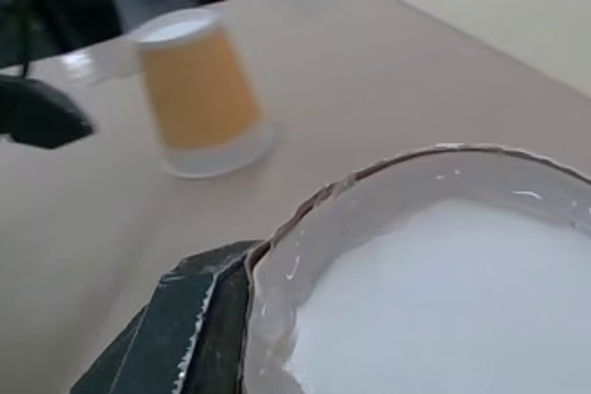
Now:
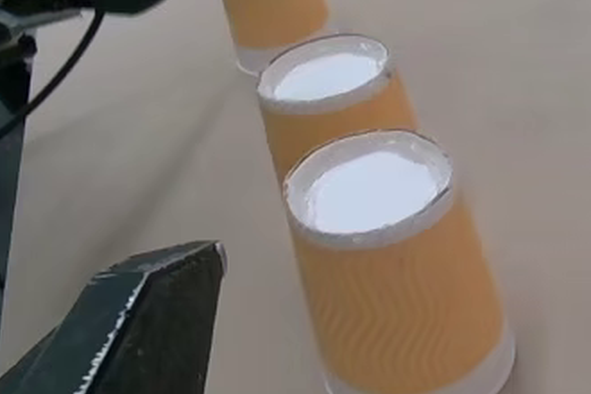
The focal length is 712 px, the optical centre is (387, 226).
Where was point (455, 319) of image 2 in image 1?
out of view
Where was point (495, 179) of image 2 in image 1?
hidden
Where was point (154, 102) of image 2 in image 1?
[75, 207]
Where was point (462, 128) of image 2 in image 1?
hidden
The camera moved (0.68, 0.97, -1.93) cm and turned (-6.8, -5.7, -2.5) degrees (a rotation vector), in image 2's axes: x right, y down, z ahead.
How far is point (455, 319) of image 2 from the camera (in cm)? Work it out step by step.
Match in image 1: out of view, so can't triangulate
Depth by eye ~ 21.6 cm
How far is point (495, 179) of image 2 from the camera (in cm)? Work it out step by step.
Match in image 1: hidden, so can't triangulate
Depth by eye ~ 33.0 cm
